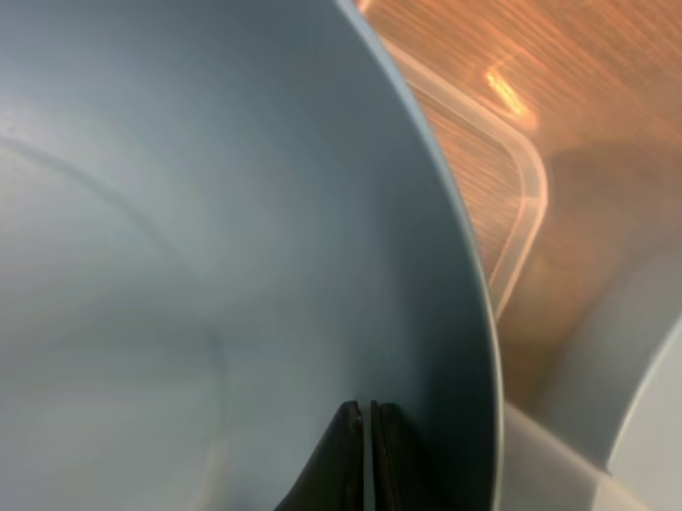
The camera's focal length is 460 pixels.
From the surface at 583,287 to the surface at 675,155 it is 6.3 centimeters.
From the surface at 469,151 to the surface at 641,119 it is 7.3 centimeters.
From the surface at 544,311 to the surface at 512,341 it is 1.6 centimeters.
